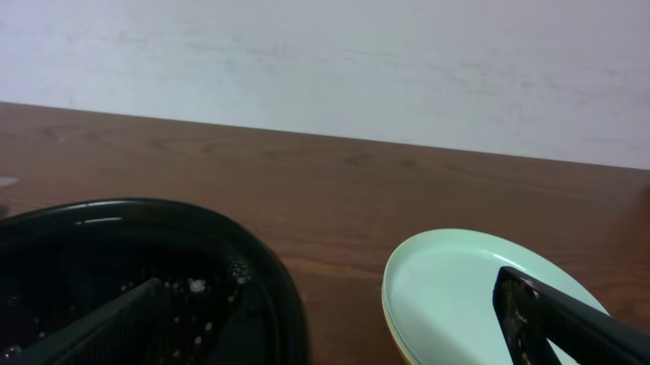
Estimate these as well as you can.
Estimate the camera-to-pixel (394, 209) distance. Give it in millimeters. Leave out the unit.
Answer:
433
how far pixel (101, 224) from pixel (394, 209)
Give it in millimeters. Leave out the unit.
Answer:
342
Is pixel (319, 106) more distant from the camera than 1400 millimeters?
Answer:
no
